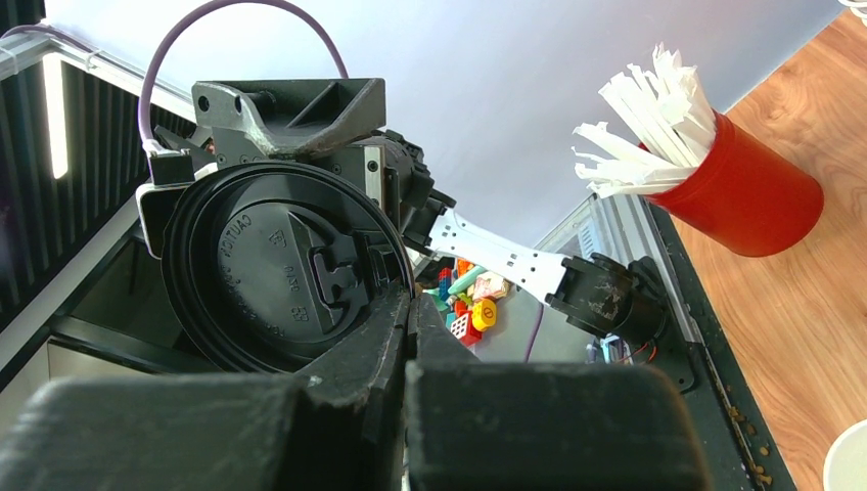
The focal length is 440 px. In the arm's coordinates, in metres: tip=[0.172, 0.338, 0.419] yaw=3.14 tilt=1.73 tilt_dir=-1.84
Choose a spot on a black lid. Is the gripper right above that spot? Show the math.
Black lid: at (284, 255)
Going straight down, the gripper lands: below the picture
Offset right in the picture ≈ -0.018 m
Offset up in the picture ≈ 0.014 m
Picture right, in the arm's axes = (cos(yaw), sin(yaw)) = (cos(3.14), sin(3.14)) = (-1.000, 0.002)
Picture up, in the arm's axes = (-sin(yaw), cos(yaw)) = (-0.002, -1.000)
Move = offset right × picture right + offset up × picture up = -0.018 × (-1.000, 0.002) + 0.014 × (-0.002, -1.000) = (0.018, -0.014) m
New position = tip + move = (0.172, 0.338) + (0.018, -0.014) = (0.190, 0.324) m
Length of the move = √(0.018² + (-0.014)²) = 0.023 m
Lined up (within 0.02 m)? 0.023 ≥ 0.02, so no
